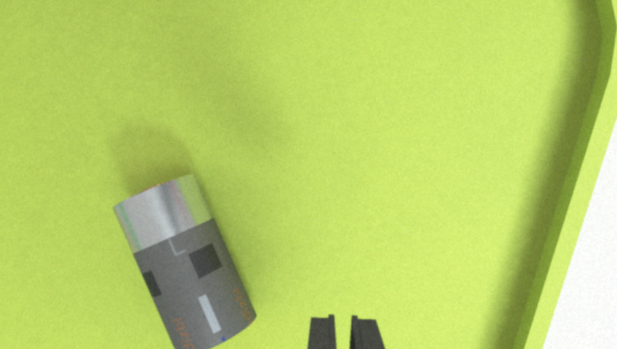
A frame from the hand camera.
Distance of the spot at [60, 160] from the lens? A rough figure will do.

The spot at [60, 160] sits about 9 inches away.

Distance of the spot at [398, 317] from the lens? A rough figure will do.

The spot at [398, 317] sits about 7 inches away.

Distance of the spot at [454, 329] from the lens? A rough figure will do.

The spot at [454, 329] sits about 7 inches away.

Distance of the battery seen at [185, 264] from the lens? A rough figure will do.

The battery seen at [185, 264] sits about 7 inches away.

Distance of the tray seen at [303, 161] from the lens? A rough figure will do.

The tray seen at [303, 161] sits about 8 inches away.

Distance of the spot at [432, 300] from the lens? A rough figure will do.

The spot at [432, 300] sits about 7 inches away.

